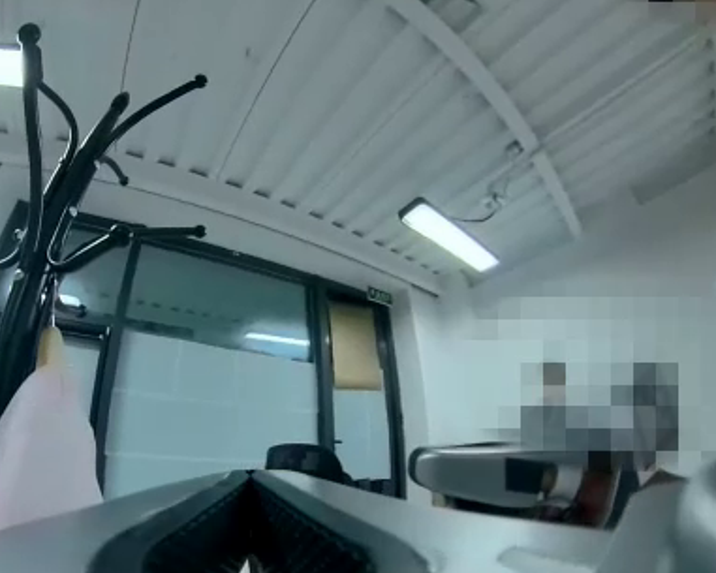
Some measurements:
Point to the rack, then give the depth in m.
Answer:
(x=40, y=220), 0.17 m
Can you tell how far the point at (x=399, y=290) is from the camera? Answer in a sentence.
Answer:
Relative to the camera, the point at (x=399, y=290) sits at a depth of 3.22 m.
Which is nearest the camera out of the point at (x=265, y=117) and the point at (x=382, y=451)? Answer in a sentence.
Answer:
Of the point at (x=265, y=117) and the point at (x=382, y=451), nearest the camera position is the point at (x=265, y=117).
